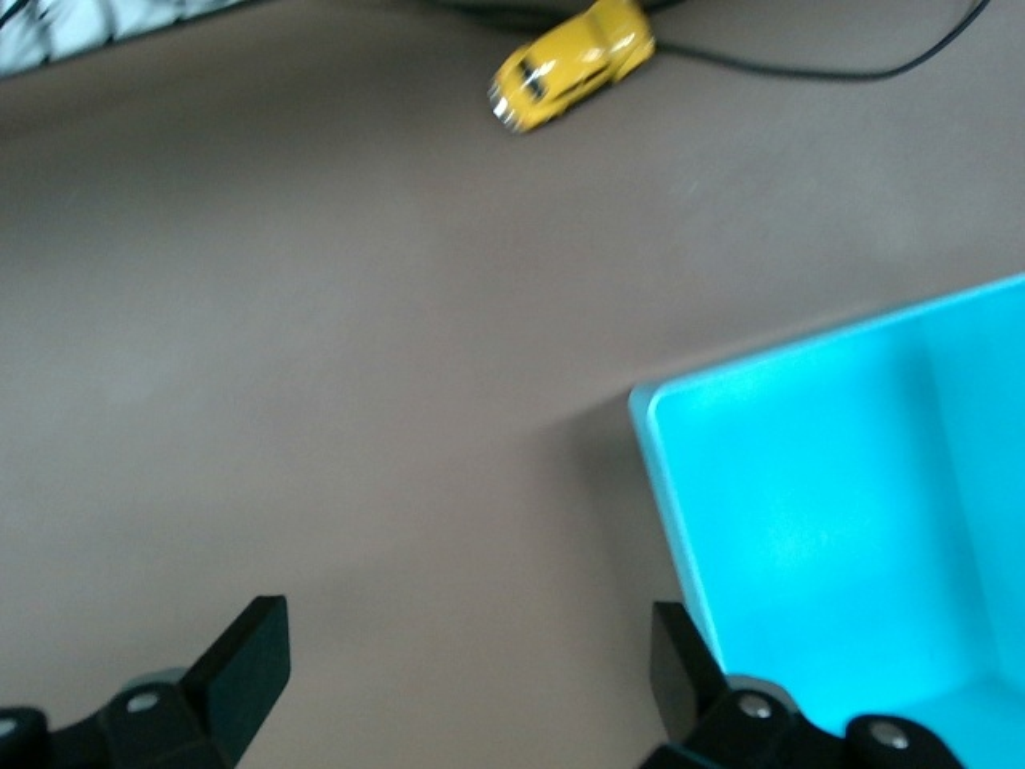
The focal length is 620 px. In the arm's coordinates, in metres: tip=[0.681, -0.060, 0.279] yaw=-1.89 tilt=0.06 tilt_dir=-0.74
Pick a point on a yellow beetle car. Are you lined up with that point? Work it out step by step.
Yellow beetle car: pixel (602, 44)
Where the gripper would land: (489, 445)
Error right in the picture ≈ 0.077 m
Error up in the picture ≈ 0.259 m
Picture right, in the arm's axes = (cos(yaw), sin(yaw)) = (cos(-1.89), sin(-1.89)) = (-0.314, -0.949)
Picture up, in the arm's axes = (-sin(yaw), cos(yaw)) = (0.949, -0.314)
Move = error right · picture right + error up · picture up = 0.077 · (-0.314, -0.949) + 0.259 · (0.949, -0.314) = (0.222, -0.154) m
New position = tip + move = (0.681, -0.060) + (0.222, -0.154) = (0.903, -0.214) m
Distance to move = √(0.222² + (-0.154)²) = 0.270 m
Lined up (within 0.02 m)? 0.270 ≥ 0.02, so no
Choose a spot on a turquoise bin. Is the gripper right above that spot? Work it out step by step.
Turquoise bin: pixel (838, 471)
Where the gripper would land: (489, 445)
Error right in the picture ≈ 0.259 m
Error up in the picture ≈ -0.026 m
Picture right, in the arm's axes = (cos(yaw), sin(yaw)) = (cos(-1.89), sin(-1.89)) = (-0.314, -0.949)
Picture up, in the arm's axes = (-sin(yaw), cos(yaw)) = (0.949, -0.314)
Move = error right · picture right + error up · picture up = 0.259 · (-0.314, -0.949) + (-0.026) · (0.949, -0.314) = (-0.106, -0.238) m
New position = tip + move = (0.681, -0.060) + (-0.106, -0.238) = (0.575, -0.298) m
Distance to move = √((-0.106)² + (-0.238)²) = 0.261 m
Lined up (within 0.02 m)? 0.261 ≥ 0.02, so no
